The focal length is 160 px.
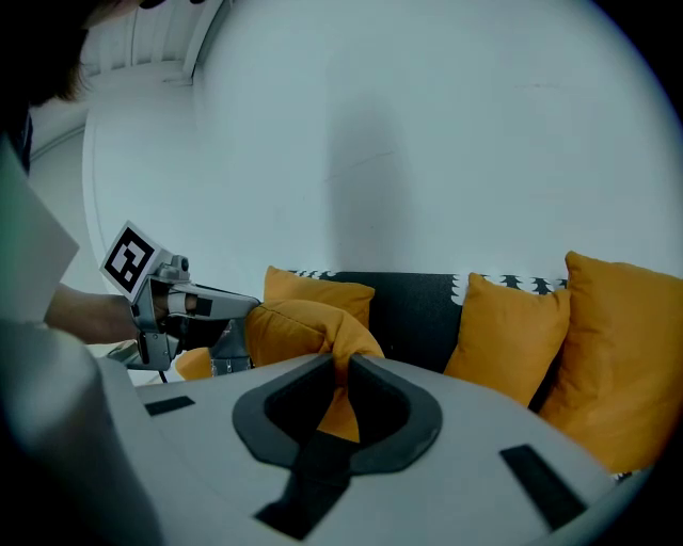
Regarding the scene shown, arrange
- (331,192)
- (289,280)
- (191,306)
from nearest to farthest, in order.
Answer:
(191,306), (331,192), (289,280)

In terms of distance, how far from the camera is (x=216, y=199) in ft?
2.95

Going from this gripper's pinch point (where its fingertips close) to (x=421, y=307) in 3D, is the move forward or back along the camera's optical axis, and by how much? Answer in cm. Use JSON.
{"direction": "forward", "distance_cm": 22.5}

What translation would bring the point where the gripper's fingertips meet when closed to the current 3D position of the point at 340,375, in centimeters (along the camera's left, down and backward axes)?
(-0.7, 1.9, 0.5)

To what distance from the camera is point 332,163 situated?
396 millimetres

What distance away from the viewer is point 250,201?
0.75 meters

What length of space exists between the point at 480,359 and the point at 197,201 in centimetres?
162.8

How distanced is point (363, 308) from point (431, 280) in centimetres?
16.8

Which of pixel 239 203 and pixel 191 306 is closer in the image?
pixel 191 306

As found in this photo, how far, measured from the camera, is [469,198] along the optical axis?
0.804 ft

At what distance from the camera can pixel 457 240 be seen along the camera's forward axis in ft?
0.96

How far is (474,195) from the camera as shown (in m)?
0.24

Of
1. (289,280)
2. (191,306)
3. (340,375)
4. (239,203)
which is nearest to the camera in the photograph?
(340,375)

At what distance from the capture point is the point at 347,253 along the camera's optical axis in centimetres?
50.0

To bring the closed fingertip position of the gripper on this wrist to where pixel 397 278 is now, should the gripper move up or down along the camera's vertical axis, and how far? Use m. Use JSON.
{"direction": "up", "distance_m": 0.039}

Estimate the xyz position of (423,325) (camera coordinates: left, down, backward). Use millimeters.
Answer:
(-183, 116, -325)

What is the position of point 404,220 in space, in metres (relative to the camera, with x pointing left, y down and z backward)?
(-0.149, -0.123, -0.348)

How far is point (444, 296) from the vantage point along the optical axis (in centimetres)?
30.4

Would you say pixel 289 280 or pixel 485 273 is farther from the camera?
pixel 289 280

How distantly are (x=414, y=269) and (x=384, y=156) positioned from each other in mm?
277

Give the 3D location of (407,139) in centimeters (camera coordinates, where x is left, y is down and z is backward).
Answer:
(-13.8, -27.9, -26.3)

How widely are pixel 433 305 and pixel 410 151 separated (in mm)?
330

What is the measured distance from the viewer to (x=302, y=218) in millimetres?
559

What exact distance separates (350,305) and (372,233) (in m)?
0.20

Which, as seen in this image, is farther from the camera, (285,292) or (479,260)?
(285,292)

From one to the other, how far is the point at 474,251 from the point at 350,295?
28.5 centimetres

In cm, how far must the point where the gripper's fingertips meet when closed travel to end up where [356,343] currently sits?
1.9
